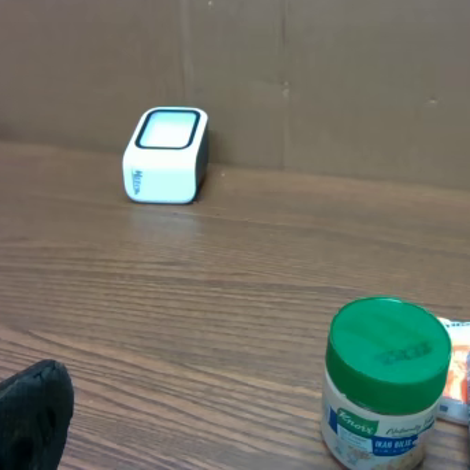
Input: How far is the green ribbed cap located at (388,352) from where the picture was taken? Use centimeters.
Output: ~22.7 cm
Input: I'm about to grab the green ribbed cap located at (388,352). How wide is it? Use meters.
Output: ~0.060 m
